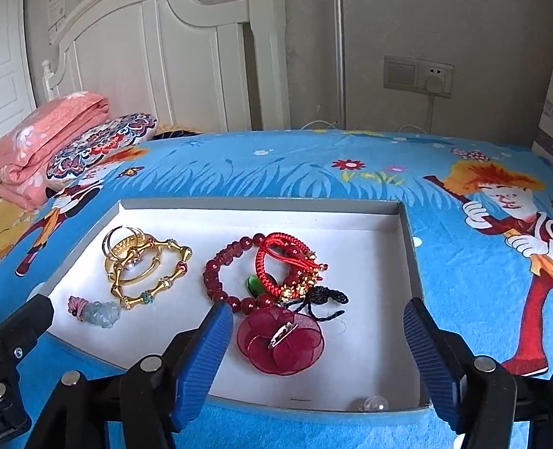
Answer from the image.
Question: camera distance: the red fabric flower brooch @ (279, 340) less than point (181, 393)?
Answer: nope

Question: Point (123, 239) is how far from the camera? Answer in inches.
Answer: 10.7 inches

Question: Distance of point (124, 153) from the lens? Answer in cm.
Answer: 50.7 centimetres

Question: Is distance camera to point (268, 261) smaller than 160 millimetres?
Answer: nope

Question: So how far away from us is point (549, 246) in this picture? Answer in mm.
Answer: 199 millimetres

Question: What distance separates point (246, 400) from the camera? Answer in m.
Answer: 0.150 metres

